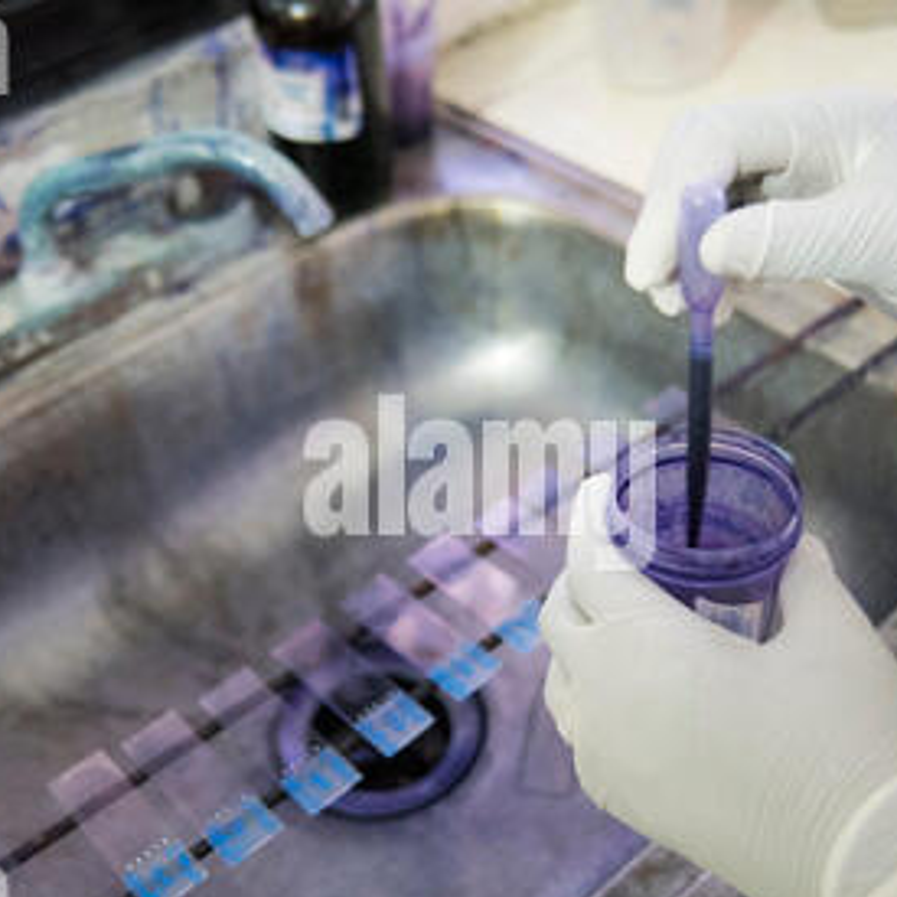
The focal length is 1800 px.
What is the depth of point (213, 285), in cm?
90.9
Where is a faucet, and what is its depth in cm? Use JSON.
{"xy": [47, 282], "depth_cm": 88.1}
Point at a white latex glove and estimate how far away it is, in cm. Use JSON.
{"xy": [758, 745], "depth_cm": 60.8}
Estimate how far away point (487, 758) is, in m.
0.836
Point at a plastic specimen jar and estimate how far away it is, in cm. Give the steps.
Position in the image: (722, 533)
Edges: (637, 448), (777, 621)
Size in pixels = sqrt((777 - 637)^2 + (621 - 448)^2) = 223 px
Actual size ≈ 7.9 cm
Depth = focal length * actual size / size in pixels = 1800 * 7.9 / 223 = 63.8 cm
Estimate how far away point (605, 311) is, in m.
0.965
